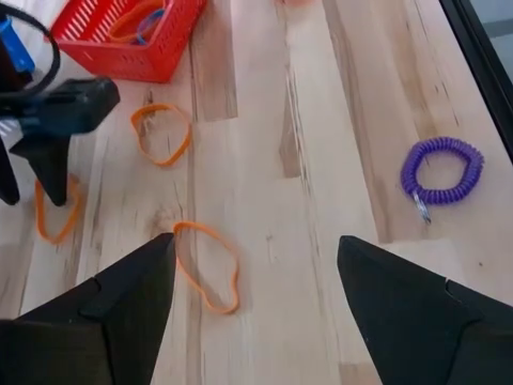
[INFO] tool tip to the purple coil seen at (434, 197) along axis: 11.6 centimetres
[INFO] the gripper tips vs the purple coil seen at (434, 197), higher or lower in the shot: lower
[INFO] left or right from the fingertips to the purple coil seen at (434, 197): right
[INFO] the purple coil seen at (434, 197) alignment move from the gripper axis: right 12.7 centimetres / down 2.3 centimetres
